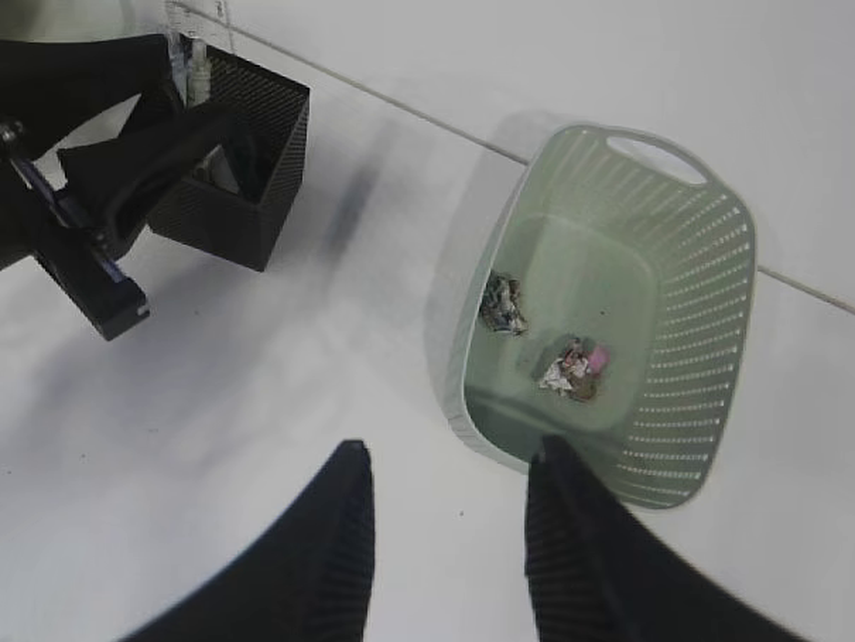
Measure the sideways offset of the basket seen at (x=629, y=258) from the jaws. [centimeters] 13.6 cm to the right
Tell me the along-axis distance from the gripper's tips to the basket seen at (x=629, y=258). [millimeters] approx. 367 mm
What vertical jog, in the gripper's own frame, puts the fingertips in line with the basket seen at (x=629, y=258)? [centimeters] 9.7 cm down
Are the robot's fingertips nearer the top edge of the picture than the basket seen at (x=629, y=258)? no
